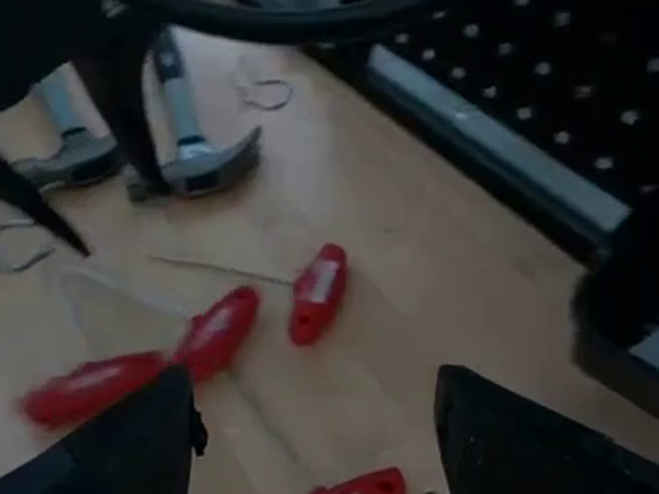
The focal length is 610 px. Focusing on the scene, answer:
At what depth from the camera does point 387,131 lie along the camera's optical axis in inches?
20.12

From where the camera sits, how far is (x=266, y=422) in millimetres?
305

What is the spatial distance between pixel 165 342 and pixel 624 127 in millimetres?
297

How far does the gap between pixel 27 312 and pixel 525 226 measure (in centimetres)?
33.2

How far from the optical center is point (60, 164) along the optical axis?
0.409 metres

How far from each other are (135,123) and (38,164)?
20.3 cm

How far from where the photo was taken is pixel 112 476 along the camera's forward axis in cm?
6.2

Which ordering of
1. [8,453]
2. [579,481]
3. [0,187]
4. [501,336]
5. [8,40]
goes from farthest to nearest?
[501,336]
[8,453]
[0,187]
[8,40]
[579,481]

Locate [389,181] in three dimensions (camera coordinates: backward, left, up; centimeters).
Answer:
(-46.2, -4.2, 4.8)

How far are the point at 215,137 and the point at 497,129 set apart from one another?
0.213 m

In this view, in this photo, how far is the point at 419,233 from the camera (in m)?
0.423

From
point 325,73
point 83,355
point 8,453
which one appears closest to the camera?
point 8,453

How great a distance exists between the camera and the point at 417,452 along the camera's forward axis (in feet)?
0.994

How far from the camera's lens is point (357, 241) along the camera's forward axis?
0.411 metres

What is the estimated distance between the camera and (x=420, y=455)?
0.989ft

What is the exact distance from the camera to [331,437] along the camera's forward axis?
303 mm

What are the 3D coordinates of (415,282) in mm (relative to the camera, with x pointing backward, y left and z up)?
(-388, -52, -23)

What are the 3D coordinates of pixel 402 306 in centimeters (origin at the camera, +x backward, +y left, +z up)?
(-37.3, -4.3, -3.6)

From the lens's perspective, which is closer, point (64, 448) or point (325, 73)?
point (64, 448)

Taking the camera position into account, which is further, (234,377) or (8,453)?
(234,377)

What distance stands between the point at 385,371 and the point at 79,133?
290 mm

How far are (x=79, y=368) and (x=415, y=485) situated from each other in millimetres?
179

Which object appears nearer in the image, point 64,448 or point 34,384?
point 64,448
